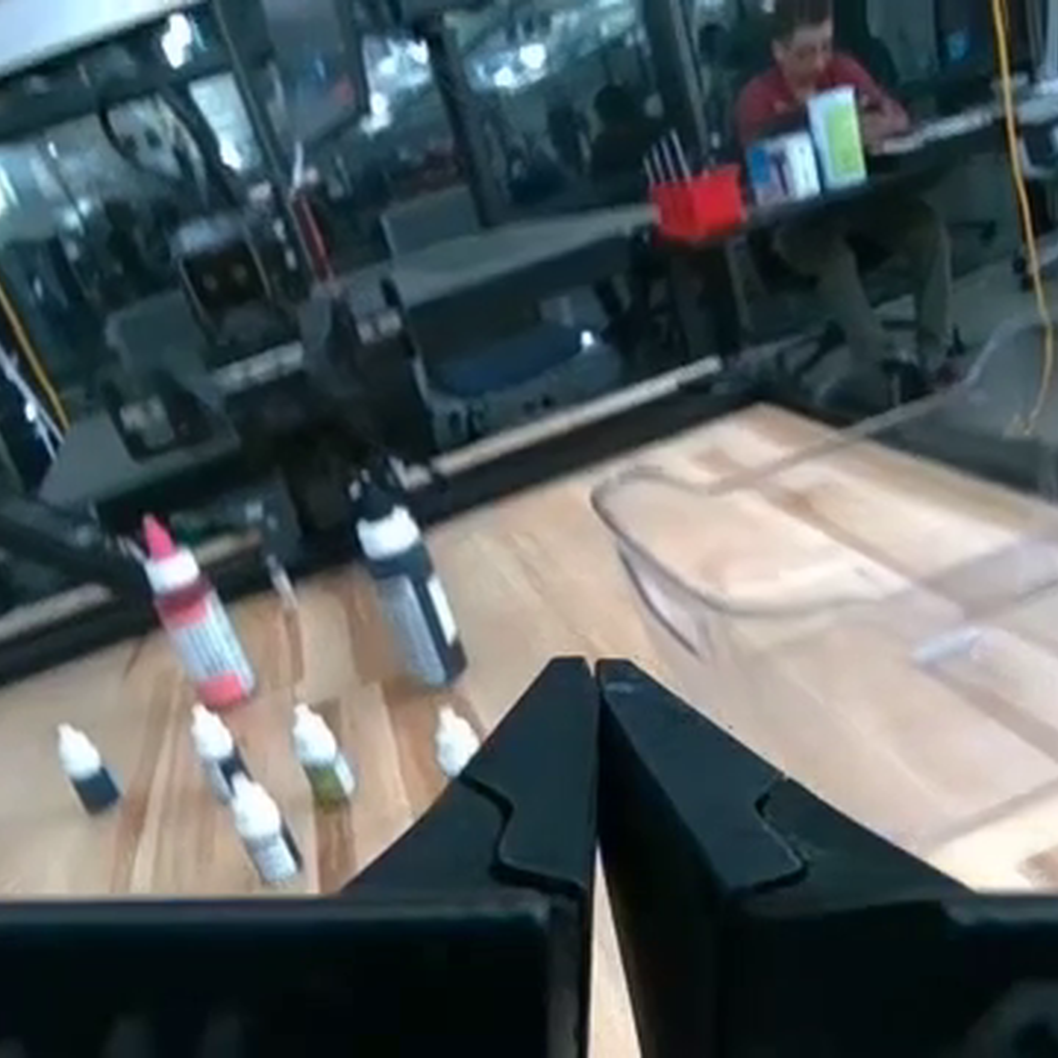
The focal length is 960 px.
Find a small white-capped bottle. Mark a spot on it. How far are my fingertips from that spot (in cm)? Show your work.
Where the fingertips would meet: pixel (602, 693), depth ≈ 10.9 cm
Small white-capped bottle: pixel (77, 753), depth ≈ 47.8 cm
Ahead = object depth − fingertip depth = 47.8 − 10.9 = 36.9 cm
Right of the fingertips ≈ -22.8 cm
Down from the fingertips ≈ 9.4 cm
Total distance = √(ahead² + right² + down²) = √(36.9² + (-22.8)² + 9.4²) = 44.4 cm
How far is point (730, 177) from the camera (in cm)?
269.7
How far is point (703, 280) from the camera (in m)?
2.904
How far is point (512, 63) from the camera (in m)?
2.859
